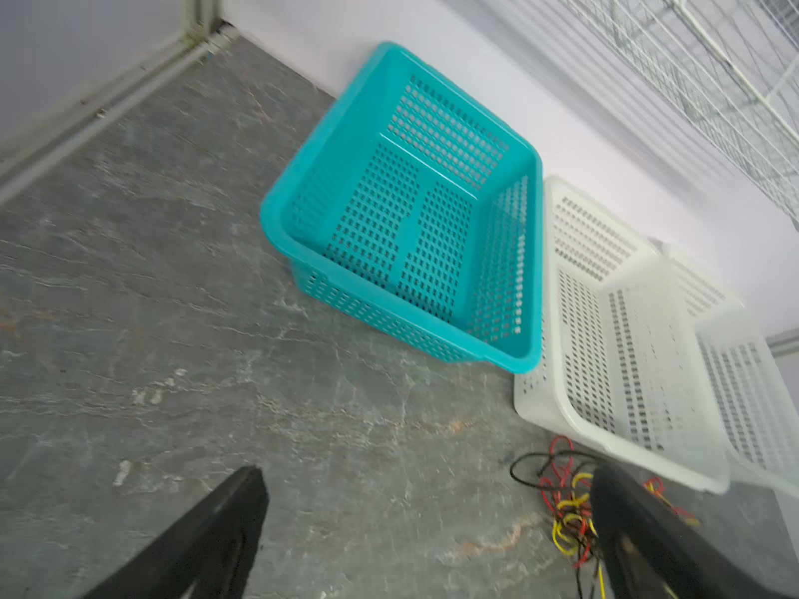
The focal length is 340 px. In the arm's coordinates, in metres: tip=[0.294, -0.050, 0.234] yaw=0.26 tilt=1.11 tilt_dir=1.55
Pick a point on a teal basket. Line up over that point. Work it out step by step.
Teal basket: pixel (403, 202)
Where the gripper would land: (276, 515)
Gap right in the image ≈ 0.092 m
Gap up in the image ≈ 0.344 m
Image right, in the arm's axes = (cos(yaw), sin(yaw)) = (cos(0.26), sin(0.26)) = (0.966, 0.257)
Image up, in the arm's axes = (-sin(yaw), cos(yaw)) = (-0.257, 0.966)
Move = gap right × image right + gap up × image up = 0.092 × (0.966, 0.257) + 0.344 × (-0.257, 0.966) = (0.000, 0.356) m
Target = tip + move = (0.294, -0.050) + (0.000, 0.356) = (0.294, 0.306) m
Distance to move = √(0.000² + 0.356²) = 0.356 m
Lined up before moving (within 0.02 m)? 0.356 ≥ 0.02, so no
